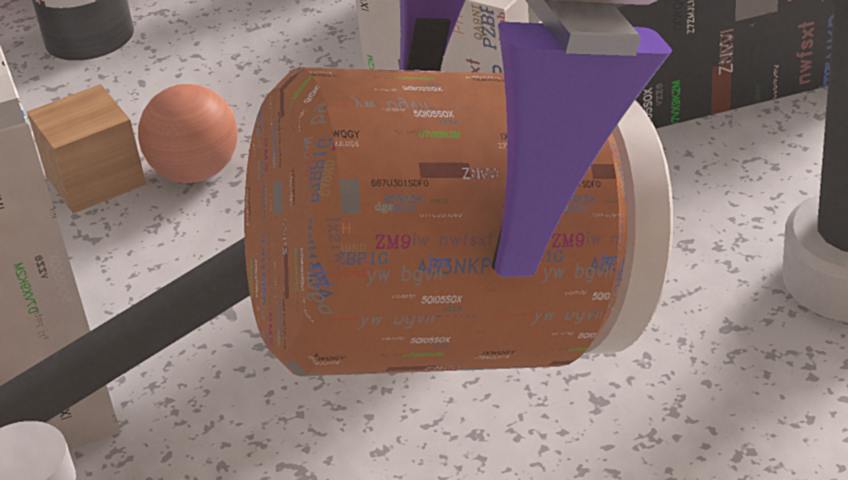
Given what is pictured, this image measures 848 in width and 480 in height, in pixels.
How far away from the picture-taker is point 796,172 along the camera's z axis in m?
0.888

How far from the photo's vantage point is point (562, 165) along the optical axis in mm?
407

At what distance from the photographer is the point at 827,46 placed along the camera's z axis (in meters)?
0.931

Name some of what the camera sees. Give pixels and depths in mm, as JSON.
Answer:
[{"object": "ball", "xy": [187, 133], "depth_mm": 894}]

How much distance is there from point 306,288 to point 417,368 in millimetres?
49

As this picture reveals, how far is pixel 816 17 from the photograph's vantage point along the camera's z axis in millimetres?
916

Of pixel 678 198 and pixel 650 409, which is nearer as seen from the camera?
pixel 650 409

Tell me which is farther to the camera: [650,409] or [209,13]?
[209,13]

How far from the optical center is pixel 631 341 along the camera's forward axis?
18.76 inches

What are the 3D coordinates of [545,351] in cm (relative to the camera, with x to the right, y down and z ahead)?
(3.5, 3.2, 46.3)

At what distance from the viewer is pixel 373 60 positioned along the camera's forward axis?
0.788 meters

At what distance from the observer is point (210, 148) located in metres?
0.901

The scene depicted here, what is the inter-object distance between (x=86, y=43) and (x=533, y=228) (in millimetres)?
682

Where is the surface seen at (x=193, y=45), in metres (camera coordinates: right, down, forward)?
(-0.151, -0.127, 1.052)

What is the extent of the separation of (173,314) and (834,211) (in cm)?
32.5

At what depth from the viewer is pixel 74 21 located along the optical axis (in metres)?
1.032

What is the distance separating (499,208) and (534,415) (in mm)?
341

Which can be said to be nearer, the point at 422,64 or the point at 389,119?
the point at 389,119
